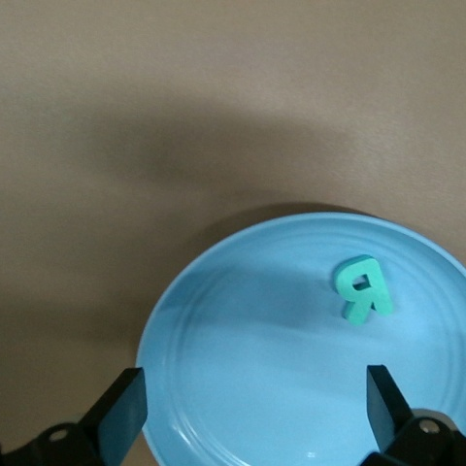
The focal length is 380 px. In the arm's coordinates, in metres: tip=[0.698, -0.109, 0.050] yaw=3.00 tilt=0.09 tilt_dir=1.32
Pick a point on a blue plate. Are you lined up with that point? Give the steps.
Blue plate: at (252, 359)
Going straight down, the gripper lands at: (262, 324)
Error right in the image ~ -0.006 m
Error up in the image ~ -0.021 m
Image right, in the arm's axes = (cos(yaw), sin(yaw)) = (cos(3.00), sin(3.00)) = (-0.990, 0.141)
Image up, in the arm's axes = (-sin(yaw), cos(yaw)) = (-0.141, -0.990)
Move = error right * image right + error up * image up = -0.006 * (-0.990, 0.141) + (-0.021) * (-0.141, -0.990) = (0.009, 0.020) m
Goal = tip + move = (0.698, -0.109) + (0.009, 0.020) = (0.707, -0.089) m
Length of the move = sqrt(0.009**2 + 0.020**2) = 0.022 m
Lined up (within 0.02 m)? 0.022 >= 0.02, so no
